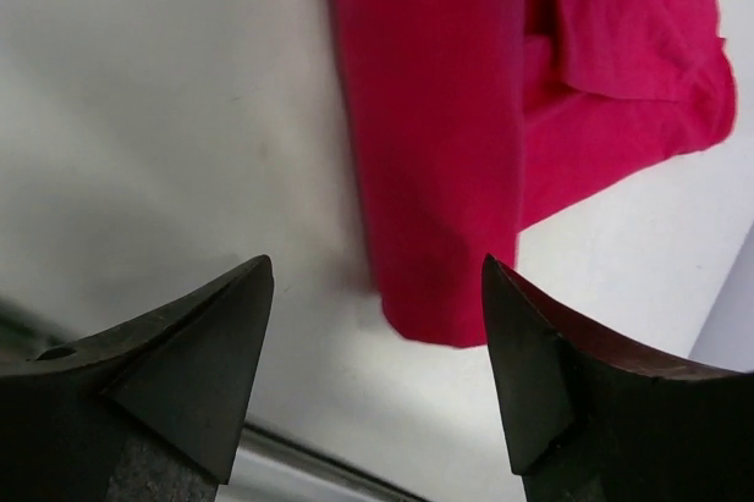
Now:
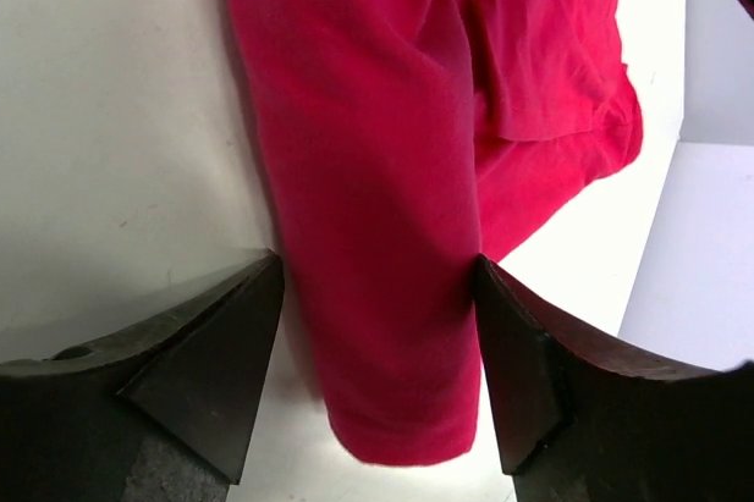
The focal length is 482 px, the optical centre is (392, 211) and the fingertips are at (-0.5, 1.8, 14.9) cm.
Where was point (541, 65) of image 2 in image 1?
[617, 22]
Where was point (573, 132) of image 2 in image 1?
[652, 98]
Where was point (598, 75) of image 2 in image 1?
[683, 41]
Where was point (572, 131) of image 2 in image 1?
[651, 96]
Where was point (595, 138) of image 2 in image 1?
[679, 110]
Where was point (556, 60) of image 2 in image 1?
[635, 20]
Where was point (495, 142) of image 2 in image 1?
[559, 89]
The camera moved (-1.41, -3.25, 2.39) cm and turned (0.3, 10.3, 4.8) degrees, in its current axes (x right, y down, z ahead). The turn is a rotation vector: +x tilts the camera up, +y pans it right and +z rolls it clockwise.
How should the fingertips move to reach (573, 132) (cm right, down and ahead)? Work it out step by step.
Same point in image 1: (652, 98)
Lens distortion: small
Without the rotation = (652, 98) rotated by (-0.3, -10.3, -4.8) degrees = (540, 92)
Disparity in y = 92 − 132 = -40 px
Pixels from centre = 92 − 211 = -119 px
Depth = (focal length × move down − pixels from centre × move ahead) ÷ disparity = (482 × (-3.25) − (-119) × 2.39) ÷ (-40) = (-1566.5 − (-284.41)) ÷ (-40) = -1282.09 ÷ (-40) = 32.1 cm
Right of the camera = (x − centre x) × depth ÷ focal length = (573 − 392) × 32.1 ÷ 482 = 12.1 cm
Down from the camera = (y − centre y) × depth ÷ focal length = (132 − 211) × 32.1 ÷ 482 = -5.3 cm
Offset = (right, down, depth) − fingertips = (12.1, -5.3, 32.1) − (-0.5, 1.8, 14.9) = (12.6, -7.1, 17.2) cm
Between the fingers? no
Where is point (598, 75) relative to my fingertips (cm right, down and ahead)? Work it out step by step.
Same point in image 1: (683, 41)
Lens distortion: small
Without the rotation = (683, 41) rotated by (-0.3, -10.3, -4.8) degrees = (562, 39)
Disparity in x = 562 − 598 = -36 px
Pixels from centre = 562 − 392 = 170 px
Depth = (focal length × move right − pixels from centre × move ahead) ÷ disparity = (482 × (-1.41) − 170 × 2.39) ÷ (-36) = (-679.62 − 406.3) ÷ (-36) = -1085.92 ÷ (-36) = 30.2 cm
Right of the camera ≈ 13.0 cm
Down from the camera ≈ -8.7 cm
Offset = (right, down, depth) − fingertips = (13.0, -8.7, 30.2) − (-0.5, 1.8, 14.9) = (13.5, -10.5, 15.3) cm
Between the fingers? no
